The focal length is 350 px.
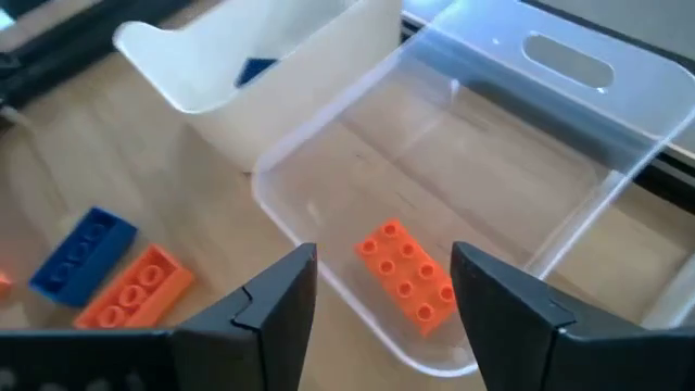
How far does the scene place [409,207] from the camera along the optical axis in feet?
0.82

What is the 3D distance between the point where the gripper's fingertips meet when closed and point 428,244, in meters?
0.13

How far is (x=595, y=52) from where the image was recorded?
7.79 inches

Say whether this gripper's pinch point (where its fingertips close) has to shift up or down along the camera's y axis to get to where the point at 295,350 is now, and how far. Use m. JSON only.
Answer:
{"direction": "down", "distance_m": 0.017}

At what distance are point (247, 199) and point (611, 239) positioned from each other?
0.823ft

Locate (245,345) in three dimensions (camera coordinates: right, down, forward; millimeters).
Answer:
(-16, 23, 53)

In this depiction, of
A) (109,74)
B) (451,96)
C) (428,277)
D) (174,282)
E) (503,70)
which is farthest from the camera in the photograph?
(109,74)

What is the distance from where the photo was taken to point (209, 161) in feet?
0.97

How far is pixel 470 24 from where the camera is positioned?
250mm

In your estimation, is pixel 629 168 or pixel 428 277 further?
pixel 629 168

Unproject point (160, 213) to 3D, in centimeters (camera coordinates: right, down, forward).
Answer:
(-15.5, 1.4, 27.8)

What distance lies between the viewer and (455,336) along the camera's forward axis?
0.20 metres

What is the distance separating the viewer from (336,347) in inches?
8.32

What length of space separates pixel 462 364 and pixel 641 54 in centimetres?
19.2

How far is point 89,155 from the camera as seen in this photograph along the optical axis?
1.051 feet

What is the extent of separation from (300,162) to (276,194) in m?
0.03

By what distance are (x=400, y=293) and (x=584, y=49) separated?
0.18 meters

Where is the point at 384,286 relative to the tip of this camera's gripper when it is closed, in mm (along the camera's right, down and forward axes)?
(6, 33, 91)

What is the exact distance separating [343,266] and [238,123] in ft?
0.39

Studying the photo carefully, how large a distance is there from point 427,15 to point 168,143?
0.26 metres

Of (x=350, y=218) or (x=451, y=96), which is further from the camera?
(x=451, y=96)

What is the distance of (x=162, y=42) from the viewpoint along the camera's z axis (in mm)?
293

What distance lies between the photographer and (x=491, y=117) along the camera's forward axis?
0.901 feet

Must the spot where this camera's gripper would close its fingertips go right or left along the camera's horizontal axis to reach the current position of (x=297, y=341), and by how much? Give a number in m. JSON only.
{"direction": "left", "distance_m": 0.024}

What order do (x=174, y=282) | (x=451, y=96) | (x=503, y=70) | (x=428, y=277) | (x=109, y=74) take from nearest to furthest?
(x=428, y=277) < (x=174, y=282) < (x=503, y=70) < (x=451, y=96) < (x=109, y=74)

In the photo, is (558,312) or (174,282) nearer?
(558,312)

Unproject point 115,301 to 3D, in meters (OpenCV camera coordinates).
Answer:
(-0.156, 0.069, 0.227)
